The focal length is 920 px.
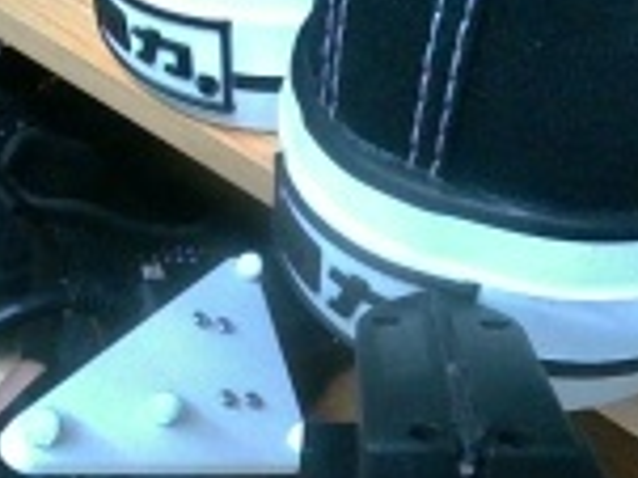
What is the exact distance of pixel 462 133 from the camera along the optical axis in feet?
0.328

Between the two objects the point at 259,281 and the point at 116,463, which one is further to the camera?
the point at 259,281

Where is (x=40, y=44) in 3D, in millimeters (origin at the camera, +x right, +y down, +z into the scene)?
(-57, -39, 194)

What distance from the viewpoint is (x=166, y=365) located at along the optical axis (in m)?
0.190

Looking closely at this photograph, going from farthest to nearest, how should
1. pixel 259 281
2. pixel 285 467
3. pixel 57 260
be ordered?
pixel 57 260 > pixel 259 281 > pixel 285 467

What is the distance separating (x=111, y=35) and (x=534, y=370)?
111mm

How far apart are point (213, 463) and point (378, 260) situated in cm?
8.0

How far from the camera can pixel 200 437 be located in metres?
0.182

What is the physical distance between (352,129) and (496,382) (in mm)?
40

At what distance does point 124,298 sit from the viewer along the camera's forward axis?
228 mm

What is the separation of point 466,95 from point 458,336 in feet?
0.085

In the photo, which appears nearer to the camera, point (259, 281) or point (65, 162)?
point (259, 281)

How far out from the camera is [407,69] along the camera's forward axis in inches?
3.94

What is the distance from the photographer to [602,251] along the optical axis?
10.0 cm

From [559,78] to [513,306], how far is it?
1.15 inches

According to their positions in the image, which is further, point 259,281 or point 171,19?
point 259,281

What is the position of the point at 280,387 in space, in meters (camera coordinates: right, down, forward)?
(-0.009, 0.034, 0.208)

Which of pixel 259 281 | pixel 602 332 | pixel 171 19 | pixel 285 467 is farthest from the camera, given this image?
pixel 259 281

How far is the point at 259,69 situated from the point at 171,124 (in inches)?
0.99

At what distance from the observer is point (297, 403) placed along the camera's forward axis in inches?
8.16

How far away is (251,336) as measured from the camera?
0.213 m

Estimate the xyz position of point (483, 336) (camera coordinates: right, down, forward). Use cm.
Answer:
(1.8, 1.0, 9.8)

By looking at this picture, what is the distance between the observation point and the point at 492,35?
116 millimetres
